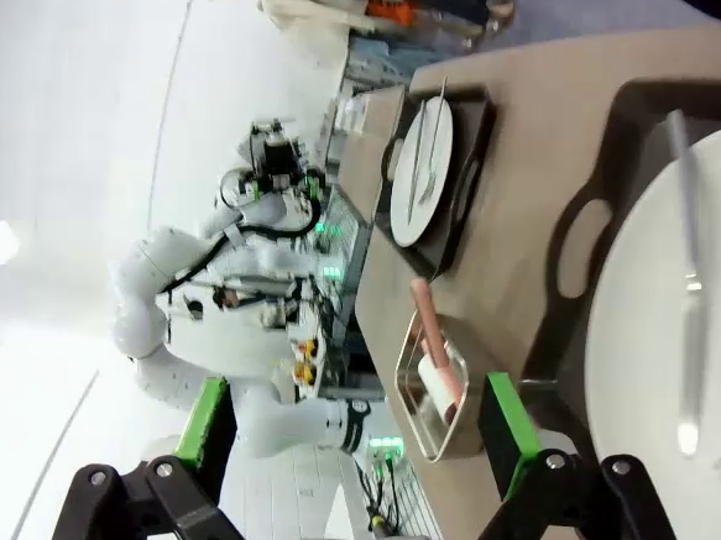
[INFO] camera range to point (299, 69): 4.37 m.
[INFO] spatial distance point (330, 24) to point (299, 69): 2.08 m.
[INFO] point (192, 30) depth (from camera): 4.03 m.
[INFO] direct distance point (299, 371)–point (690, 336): 2.11 m.
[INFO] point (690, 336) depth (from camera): 0.24 m.
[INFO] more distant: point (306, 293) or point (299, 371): Point (306, 293).
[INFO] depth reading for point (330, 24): 2.44 m.
